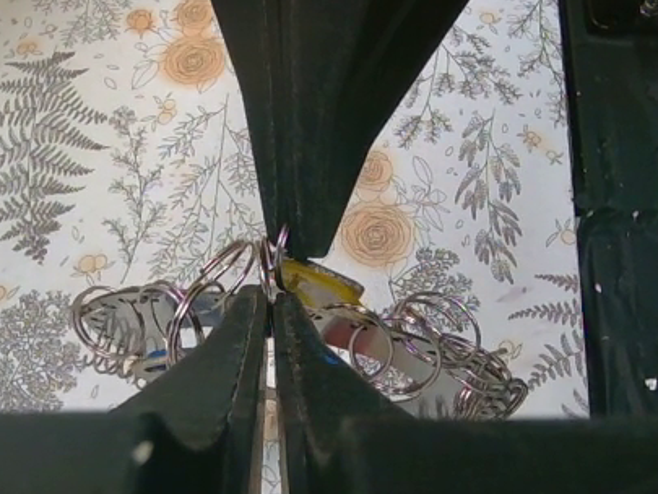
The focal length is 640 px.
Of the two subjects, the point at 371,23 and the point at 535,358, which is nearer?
the point at 371,23

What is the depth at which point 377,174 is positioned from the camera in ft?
1.23

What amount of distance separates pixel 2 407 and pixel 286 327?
0.889 ft

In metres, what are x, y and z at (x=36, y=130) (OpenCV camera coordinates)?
(-0.188, -0.075, 0.393)

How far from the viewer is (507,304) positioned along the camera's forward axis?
34.1cm

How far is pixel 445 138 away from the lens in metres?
0.38

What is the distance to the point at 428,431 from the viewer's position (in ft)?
0.12

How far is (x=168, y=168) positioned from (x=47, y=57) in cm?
13.1

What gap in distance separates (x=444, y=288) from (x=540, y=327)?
51mm

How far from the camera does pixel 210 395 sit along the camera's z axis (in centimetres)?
8.4

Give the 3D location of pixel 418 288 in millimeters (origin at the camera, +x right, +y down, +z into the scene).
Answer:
(47, 22, 346)

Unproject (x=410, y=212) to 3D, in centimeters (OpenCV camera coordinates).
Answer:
(4.5, -2.0, 36.4)

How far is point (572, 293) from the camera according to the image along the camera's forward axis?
13.48 inches

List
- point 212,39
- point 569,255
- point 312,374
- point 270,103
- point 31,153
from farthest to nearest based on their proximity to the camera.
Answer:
1. point 212,39
2. point 31,153
3. point 569,255
4. point 270,103
5. point 312,374

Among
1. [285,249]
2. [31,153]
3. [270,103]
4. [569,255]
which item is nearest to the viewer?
[270,103]

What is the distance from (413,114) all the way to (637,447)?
0.37 meters

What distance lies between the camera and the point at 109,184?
0.38 m

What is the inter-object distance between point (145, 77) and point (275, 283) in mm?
311

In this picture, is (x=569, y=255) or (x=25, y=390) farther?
(x=569, y=255)

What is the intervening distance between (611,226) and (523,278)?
0.195 ft

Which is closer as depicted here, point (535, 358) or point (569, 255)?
point (535, 358)

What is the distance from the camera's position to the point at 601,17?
412mm

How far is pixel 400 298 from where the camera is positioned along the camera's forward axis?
34.4 centimetres
